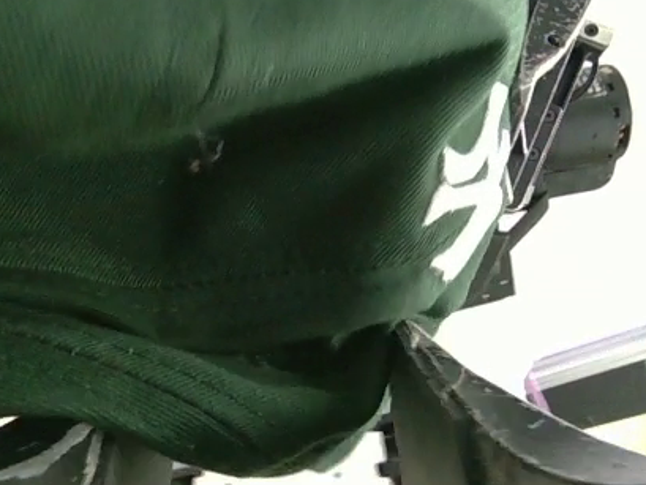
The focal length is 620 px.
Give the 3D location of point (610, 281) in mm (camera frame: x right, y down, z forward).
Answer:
(392, 54, 866)

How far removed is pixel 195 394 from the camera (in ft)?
0.307

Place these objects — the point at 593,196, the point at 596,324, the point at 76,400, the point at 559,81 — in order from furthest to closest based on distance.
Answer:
the point at 596,324 → the point at 593,196 → the point at 559,81 → the point at 76,400

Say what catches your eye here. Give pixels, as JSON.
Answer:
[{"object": "crown", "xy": [166, 112]}]

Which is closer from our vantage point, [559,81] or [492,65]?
[492,65]

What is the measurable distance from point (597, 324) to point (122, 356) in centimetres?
92.2

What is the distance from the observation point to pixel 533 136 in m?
0.265

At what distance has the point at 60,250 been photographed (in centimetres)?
9.5

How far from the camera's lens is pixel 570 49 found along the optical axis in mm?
272

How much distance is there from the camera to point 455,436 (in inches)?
3.50

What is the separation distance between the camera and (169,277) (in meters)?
0.100

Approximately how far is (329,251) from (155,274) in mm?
30

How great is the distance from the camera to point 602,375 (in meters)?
0.978

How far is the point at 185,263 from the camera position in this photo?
0.101 m

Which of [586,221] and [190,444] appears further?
[586,221]

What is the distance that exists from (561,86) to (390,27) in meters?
0.210

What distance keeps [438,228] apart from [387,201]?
15mm

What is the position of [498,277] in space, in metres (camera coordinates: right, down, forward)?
(0.107, 0.022, 0.387)
